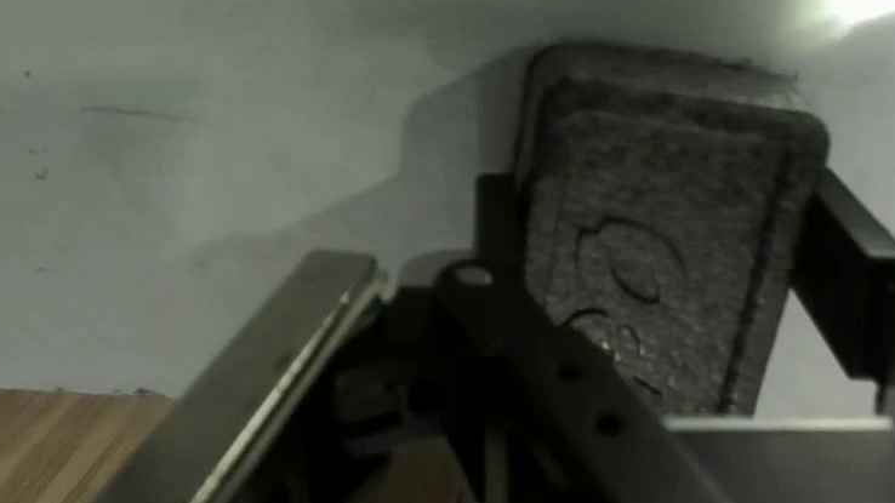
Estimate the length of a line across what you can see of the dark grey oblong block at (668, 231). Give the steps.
True span ~ 4.7 cm
Endpoints: (519, 200), (793, 257)
Apparent span = sqrt((793 - 519)**2 + (257 - 200)**2) = 280 px
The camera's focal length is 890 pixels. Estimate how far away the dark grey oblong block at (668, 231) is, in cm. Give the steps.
Distance = focal length * true span / apparent span = 890 * 4.7 / 280 = 14.9 cm
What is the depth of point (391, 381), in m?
0.12
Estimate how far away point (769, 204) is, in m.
0.15
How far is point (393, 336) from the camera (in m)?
0.12
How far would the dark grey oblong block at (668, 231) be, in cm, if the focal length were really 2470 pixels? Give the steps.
Distance = focal length * true span / apparent span = 2470 * 4.7 / 280 = 41.5 cm
